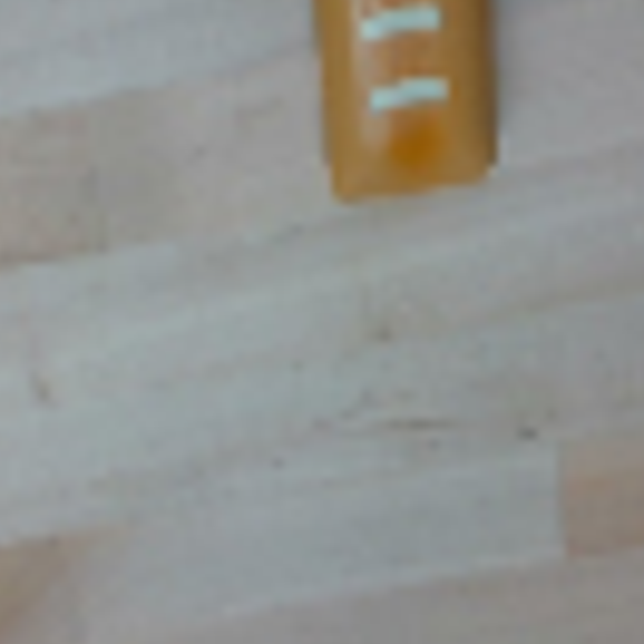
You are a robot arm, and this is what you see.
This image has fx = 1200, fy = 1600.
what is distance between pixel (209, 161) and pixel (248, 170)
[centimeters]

roughly 1.1 centimeters

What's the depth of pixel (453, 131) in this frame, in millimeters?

316 millimeters or so.

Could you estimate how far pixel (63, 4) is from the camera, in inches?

Pixel (63, 4) sits about 12.7 inches away.

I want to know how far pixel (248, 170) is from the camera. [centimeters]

Depth: 34.1 centimeters.

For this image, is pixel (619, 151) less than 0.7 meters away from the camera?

Yes

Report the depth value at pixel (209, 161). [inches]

13.4 inches, roughly.

